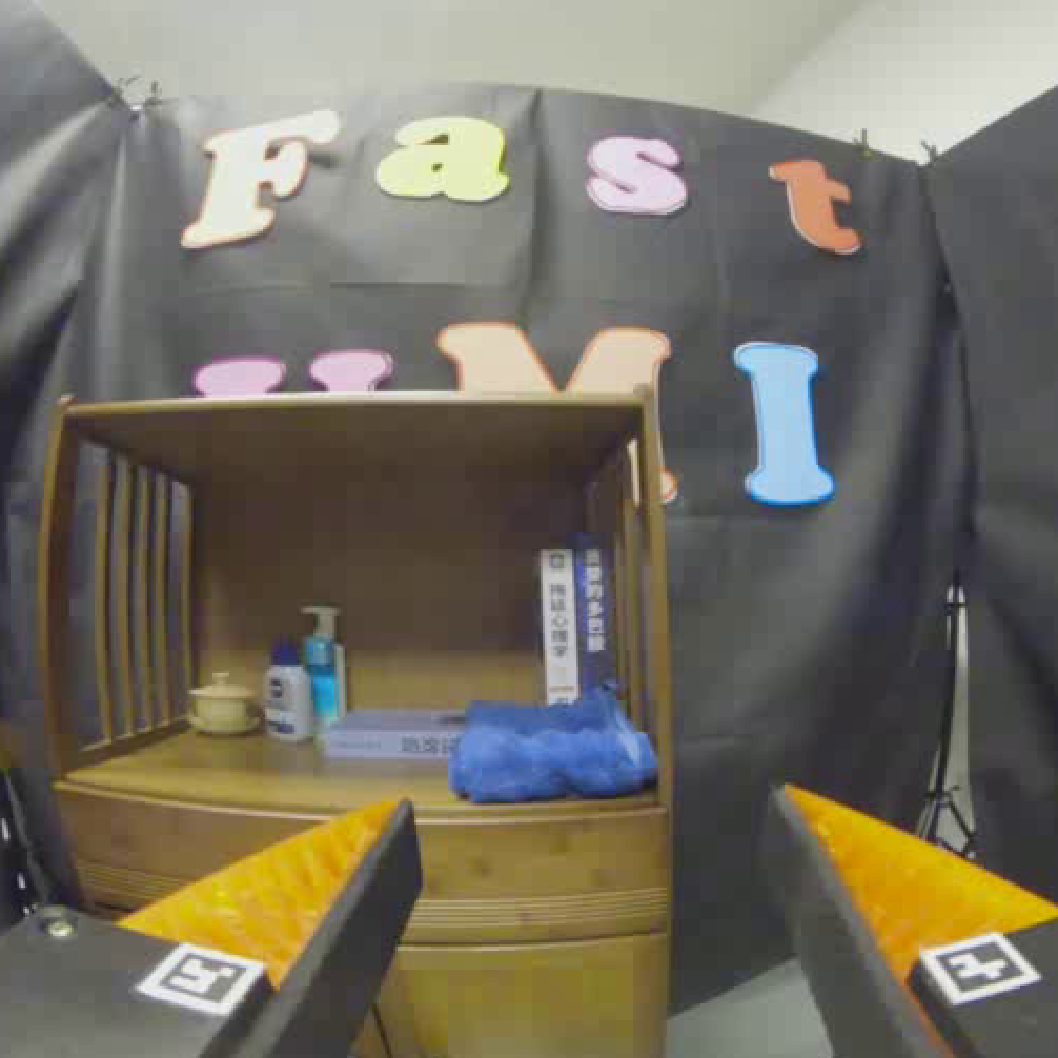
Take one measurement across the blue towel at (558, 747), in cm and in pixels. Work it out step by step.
Physical span ≈ 16.4 cm
Edges: (453, 753), (651, 743)
Span in the image = sqrt((651 - 453)^2 + (753 - 743)^2) = 198 px
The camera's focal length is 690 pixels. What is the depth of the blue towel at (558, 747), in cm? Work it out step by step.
Distance from the camera = focal length * physical span / span in the image = 690 * 16.4 / 198 = 57.2 cm
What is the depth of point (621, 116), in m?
1.160
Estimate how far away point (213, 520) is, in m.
0.846
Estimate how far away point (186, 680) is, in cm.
76.9
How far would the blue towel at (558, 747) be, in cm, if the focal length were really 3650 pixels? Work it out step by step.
Distance from the camera = focal length * physical span / span in the image = 3650 * 16.4 / 198 = 302.3 cm
